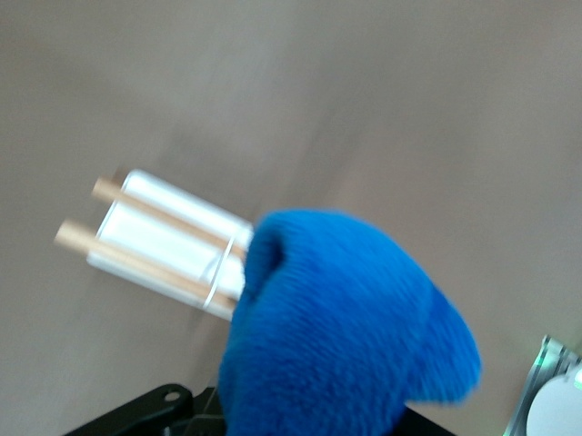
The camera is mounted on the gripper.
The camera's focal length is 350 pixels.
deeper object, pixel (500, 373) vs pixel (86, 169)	pixel (500, 373)
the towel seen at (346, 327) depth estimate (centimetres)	9.7
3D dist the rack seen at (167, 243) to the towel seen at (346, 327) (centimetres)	33.7
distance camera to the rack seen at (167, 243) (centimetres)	39.5
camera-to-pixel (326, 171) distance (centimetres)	45.2
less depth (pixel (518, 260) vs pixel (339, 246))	pixel (339, 246)
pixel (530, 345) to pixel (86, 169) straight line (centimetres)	66.4
